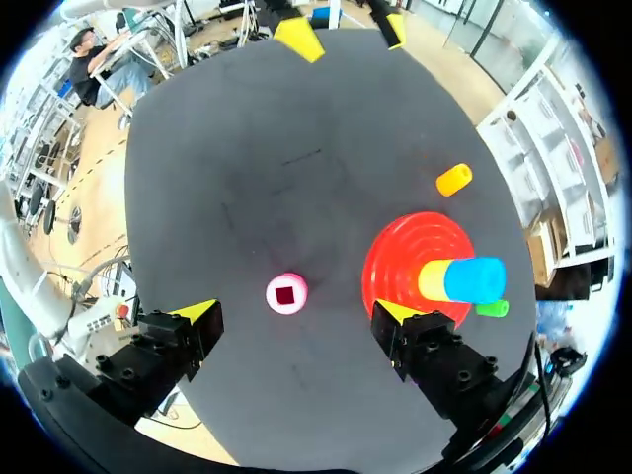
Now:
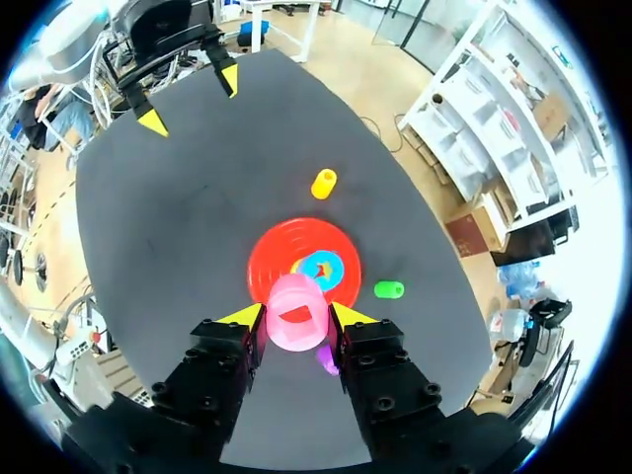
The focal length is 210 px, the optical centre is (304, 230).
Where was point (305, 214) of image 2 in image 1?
[431, 209]
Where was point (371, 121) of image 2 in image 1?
hidden
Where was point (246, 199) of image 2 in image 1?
[369, 177]
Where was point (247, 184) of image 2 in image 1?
[370, 159]
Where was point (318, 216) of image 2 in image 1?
[445, 214]
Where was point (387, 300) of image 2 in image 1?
[482, 318]
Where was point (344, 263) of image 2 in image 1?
hidden
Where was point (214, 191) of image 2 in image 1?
[329, 158]
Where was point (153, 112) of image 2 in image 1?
[303, 21]
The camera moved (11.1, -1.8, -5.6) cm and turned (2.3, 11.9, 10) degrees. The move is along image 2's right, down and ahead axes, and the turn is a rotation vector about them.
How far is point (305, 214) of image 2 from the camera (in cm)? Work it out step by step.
Same point in image 1: (431, 209)
Lens distortion: too large to triangulate
Depth by eye ~ 33.6 cm
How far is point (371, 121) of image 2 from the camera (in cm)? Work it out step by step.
Same point in image 1: hidden, so can't triangulate
Depth by eye ~ 133.1 cm
